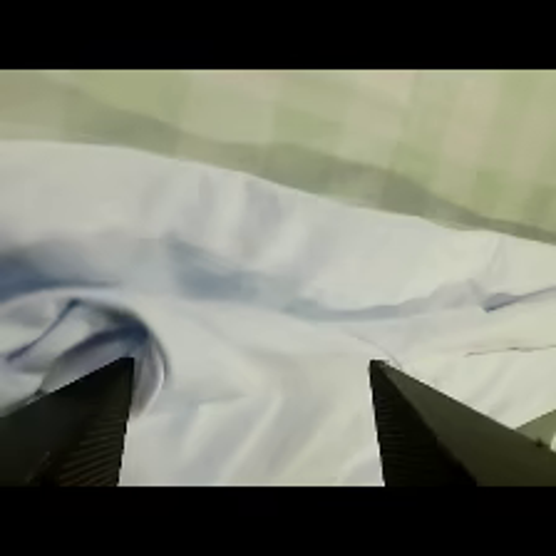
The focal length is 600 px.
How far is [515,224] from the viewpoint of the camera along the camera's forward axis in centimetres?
38.3

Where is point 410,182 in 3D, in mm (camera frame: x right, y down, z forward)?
(75, -52, 295)

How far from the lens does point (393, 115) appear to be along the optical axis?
0.27 metres

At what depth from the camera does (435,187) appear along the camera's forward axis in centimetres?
31.1

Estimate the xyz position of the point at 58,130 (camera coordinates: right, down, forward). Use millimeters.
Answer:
(-58, -46, 174)

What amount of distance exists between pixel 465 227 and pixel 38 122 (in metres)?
0.25

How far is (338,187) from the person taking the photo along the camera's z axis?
26.2cm

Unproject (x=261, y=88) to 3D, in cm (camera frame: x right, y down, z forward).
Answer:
(0.1, -7.3, 21.8)

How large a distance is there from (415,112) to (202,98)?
0.399ft

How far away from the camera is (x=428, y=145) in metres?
0.29

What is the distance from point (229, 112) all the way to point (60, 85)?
0.206 ft

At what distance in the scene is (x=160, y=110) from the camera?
19.4 centimetres

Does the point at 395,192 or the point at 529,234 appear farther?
the point at 529,234

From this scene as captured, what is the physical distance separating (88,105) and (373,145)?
0.449 ft

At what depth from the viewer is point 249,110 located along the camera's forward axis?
218 mm

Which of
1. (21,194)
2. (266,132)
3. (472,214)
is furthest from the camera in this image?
(472,214)

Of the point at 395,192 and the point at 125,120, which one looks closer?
the point at 125,120

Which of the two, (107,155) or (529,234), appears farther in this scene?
(529,234)

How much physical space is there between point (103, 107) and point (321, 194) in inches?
4.20

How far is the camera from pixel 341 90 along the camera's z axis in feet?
0.80

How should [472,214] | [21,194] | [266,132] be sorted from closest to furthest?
1. [21,194]
2. [266,132]
3. [472,214]

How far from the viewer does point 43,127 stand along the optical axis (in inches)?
6.72

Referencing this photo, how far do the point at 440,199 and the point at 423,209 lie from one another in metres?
0.01
